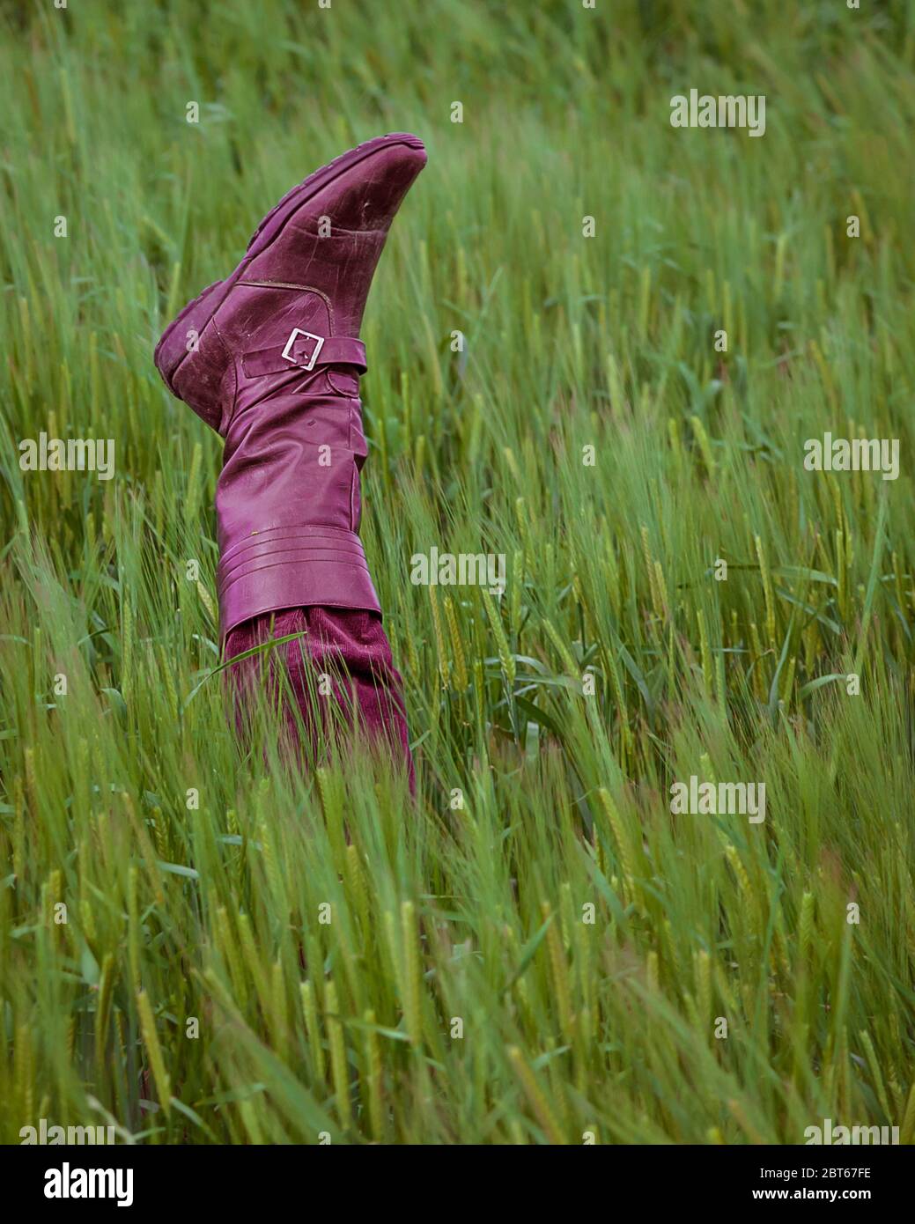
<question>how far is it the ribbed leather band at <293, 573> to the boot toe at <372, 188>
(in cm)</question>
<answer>35</answer>
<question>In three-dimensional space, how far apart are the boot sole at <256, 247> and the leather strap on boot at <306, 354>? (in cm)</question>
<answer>11</answer>
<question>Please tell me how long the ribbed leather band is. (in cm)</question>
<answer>11</answer>
